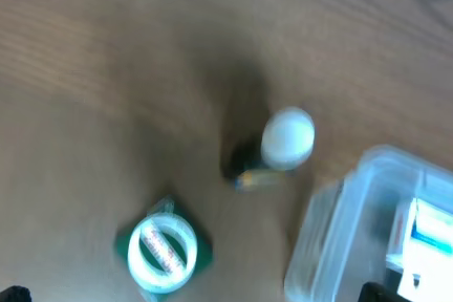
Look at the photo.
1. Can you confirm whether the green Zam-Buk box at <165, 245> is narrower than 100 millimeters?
yep
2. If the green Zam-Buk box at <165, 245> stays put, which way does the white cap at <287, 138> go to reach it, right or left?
left
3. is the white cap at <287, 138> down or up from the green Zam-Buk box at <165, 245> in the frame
up
